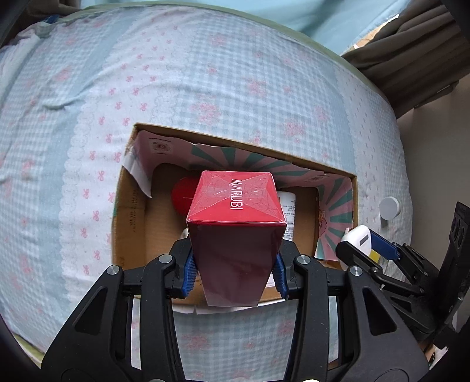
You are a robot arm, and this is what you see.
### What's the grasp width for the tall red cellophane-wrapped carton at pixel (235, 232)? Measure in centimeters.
4.3

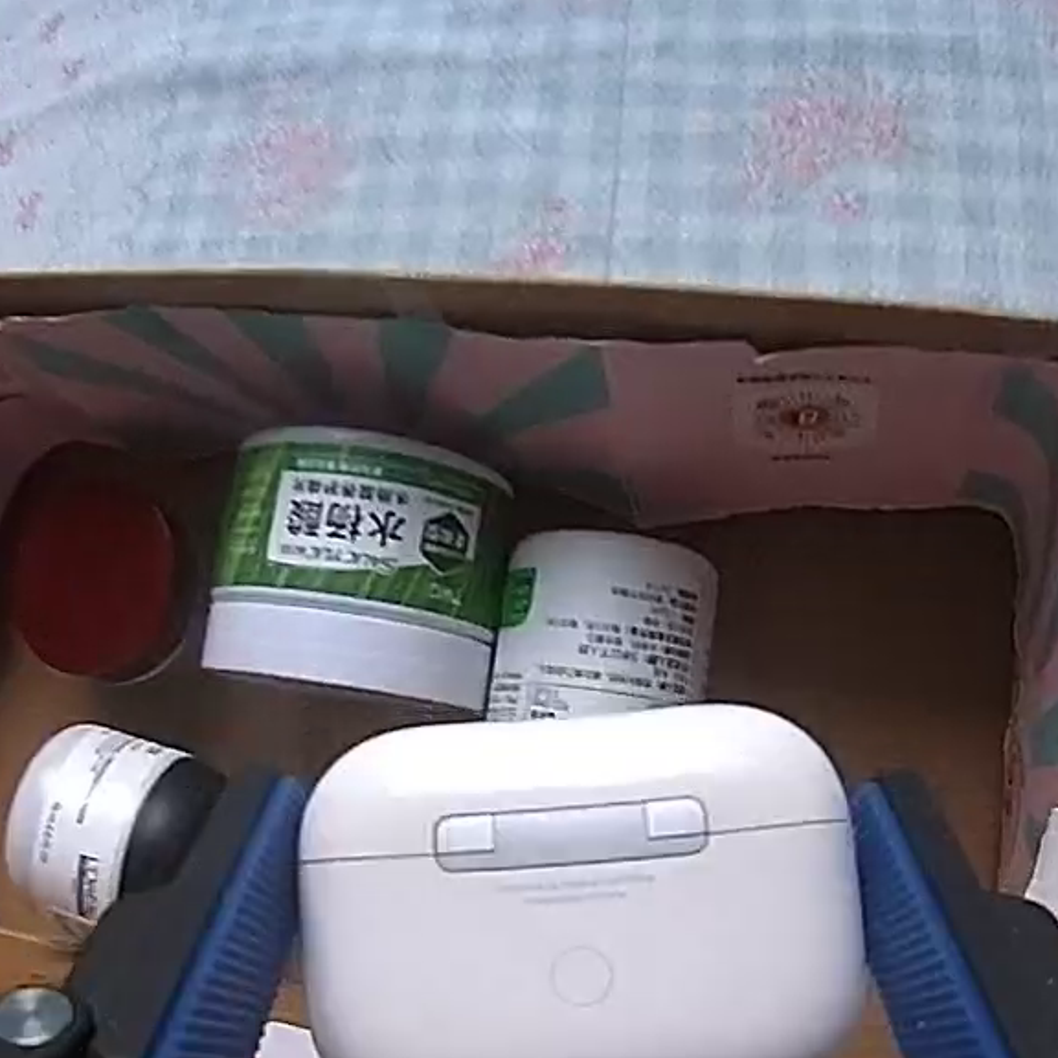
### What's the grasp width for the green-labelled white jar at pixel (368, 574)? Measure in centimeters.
6.2

